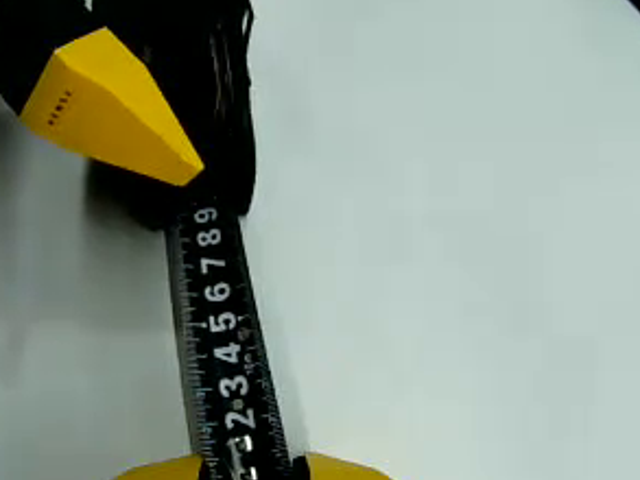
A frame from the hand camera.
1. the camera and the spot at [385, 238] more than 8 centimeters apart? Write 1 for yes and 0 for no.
1
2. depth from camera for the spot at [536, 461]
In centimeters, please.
Around 13.2 centimeters
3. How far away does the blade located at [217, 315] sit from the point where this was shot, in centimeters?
Around 13.3 centimeters
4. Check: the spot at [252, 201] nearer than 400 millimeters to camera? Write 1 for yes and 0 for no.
1
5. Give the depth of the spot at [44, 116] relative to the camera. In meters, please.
Around 0.103 meters
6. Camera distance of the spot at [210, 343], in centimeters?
Around 12.1 centimeters
